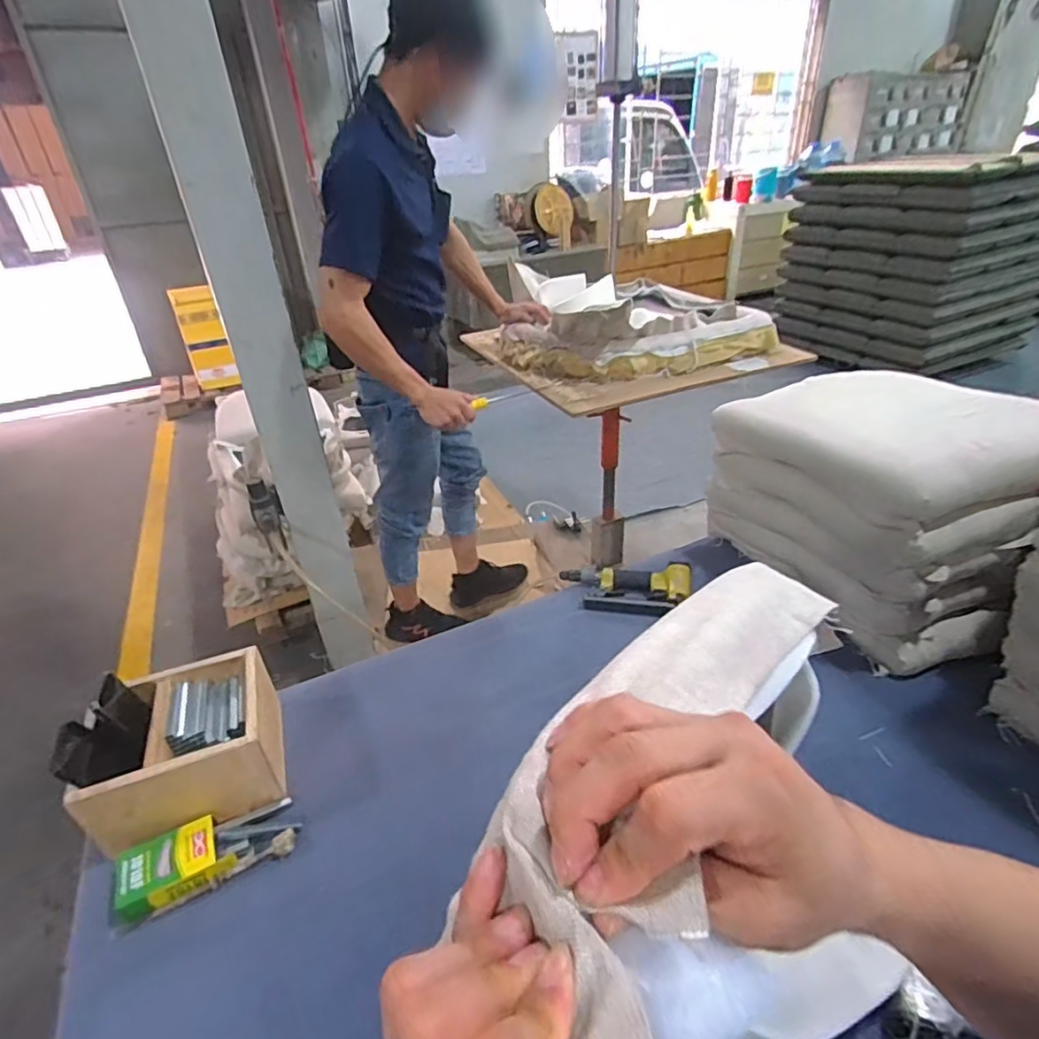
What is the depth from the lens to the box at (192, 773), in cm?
82.3
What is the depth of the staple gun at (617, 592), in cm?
113.1
